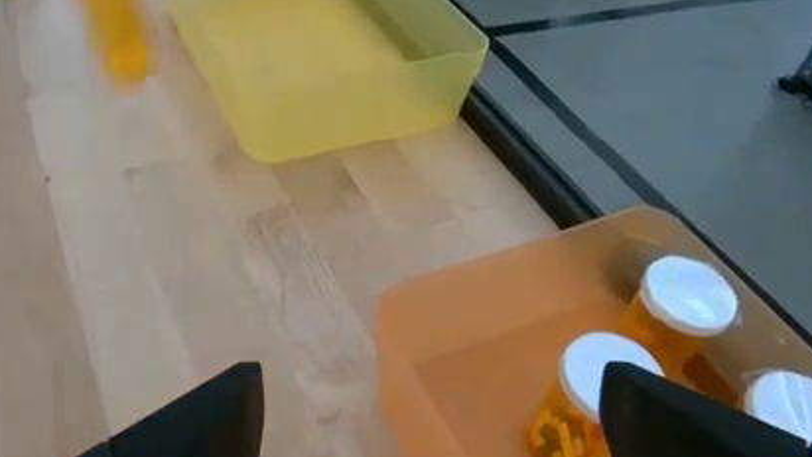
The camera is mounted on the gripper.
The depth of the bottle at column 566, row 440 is 0.312m.
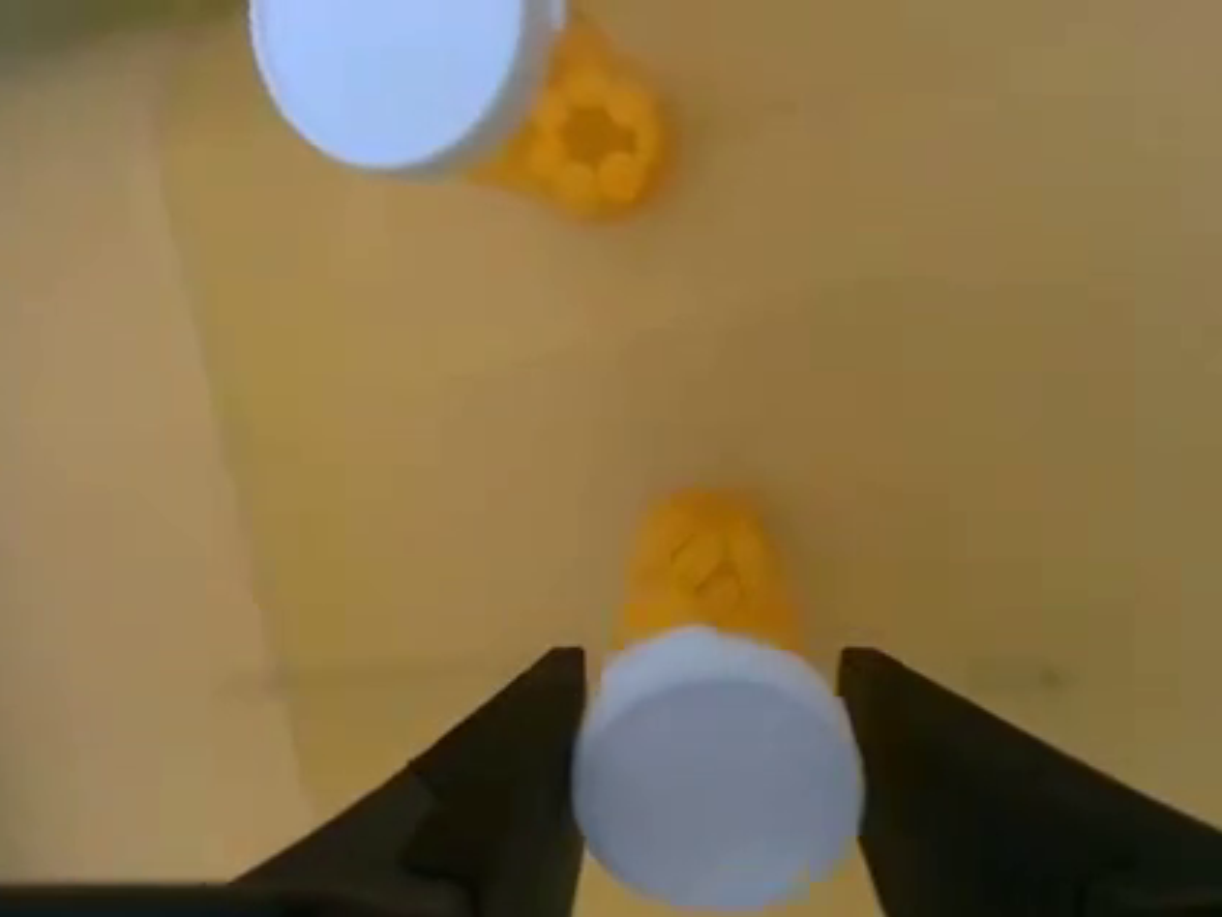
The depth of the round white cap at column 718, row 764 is 0.082m.
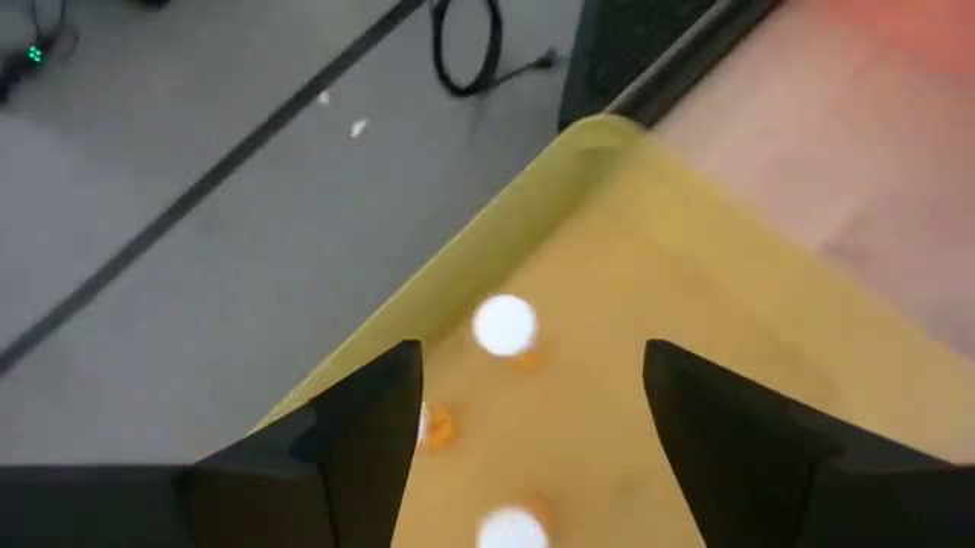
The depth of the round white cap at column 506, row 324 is 0.204m.
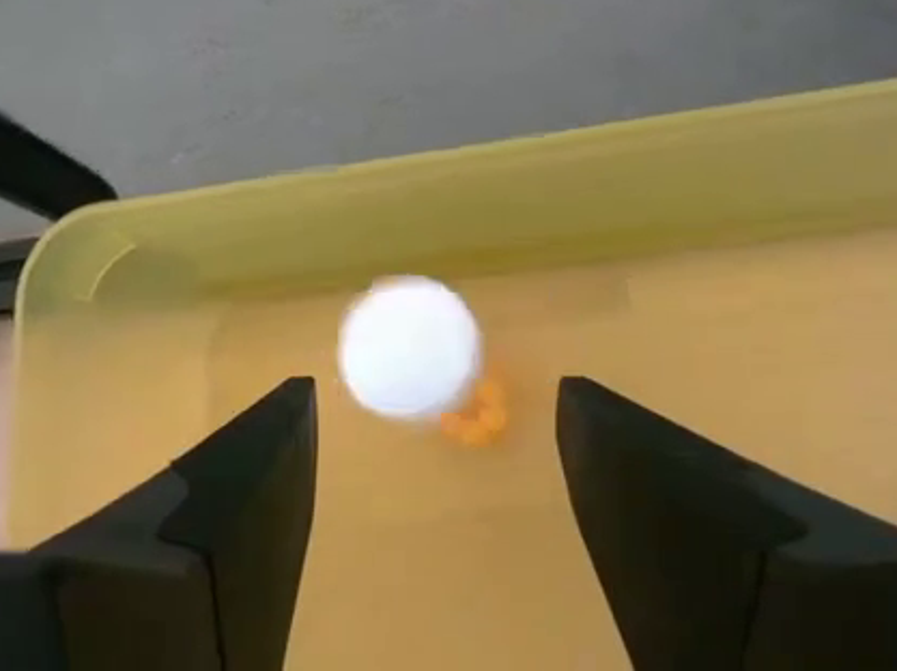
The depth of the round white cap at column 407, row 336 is 0.123m.
